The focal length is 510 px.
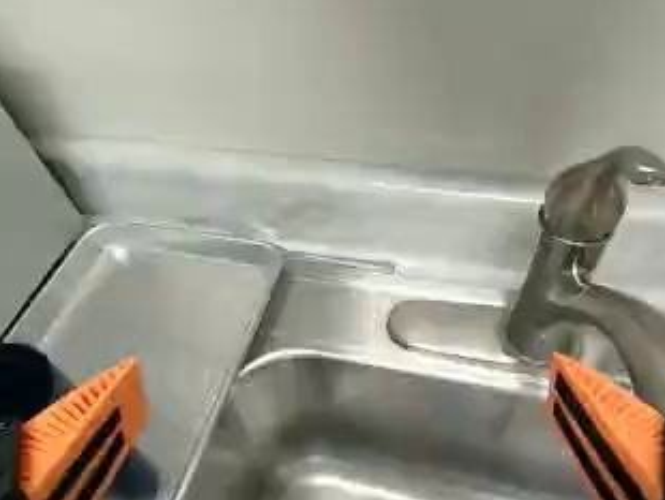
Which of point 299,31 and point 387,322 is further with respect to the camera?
point 387,322

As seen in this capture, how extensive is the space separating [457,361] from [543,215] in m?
0.17

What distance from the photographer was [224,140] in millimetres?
515

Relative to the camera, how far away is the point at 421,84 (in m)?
0.41

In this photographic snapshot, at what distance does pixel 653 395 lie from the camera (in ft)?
0.71

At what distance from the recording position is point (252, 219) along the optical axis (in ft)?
1.80

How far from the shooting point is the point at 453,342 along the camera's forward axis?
1.495 feet

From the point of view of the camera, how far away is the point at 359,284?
516mm

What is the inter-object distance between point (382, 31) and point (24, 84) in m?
0.38

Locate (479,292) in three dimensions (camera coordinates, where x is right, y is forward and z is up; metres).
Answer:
(0.142, 0.495, -0.041)

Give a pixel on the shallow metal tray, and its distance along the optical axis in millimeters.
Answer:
[174, 299], 531 millimeters

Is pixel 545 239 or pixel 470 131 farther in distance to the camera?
pixel 470 131

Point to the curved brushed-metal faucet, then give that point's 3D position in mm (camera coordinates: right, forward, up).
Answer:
(644, 329), at (147, 240, -37)

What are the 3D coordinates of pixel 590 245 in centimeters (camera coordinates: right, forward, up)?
(16.4, 32.3, 0.3)

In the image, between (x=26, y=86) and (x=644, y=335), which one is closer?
(x=644, y=335)

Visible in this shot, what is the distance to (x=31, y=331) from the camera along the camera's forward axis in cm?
51.4

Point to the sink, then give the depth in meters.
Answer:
(376, 458), 0.574 meters

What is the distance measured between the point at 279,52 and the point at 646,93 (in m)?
0.28

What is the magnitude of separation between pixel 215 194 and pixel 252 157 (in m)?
0.06

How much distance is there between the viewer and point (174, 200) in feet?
1.83
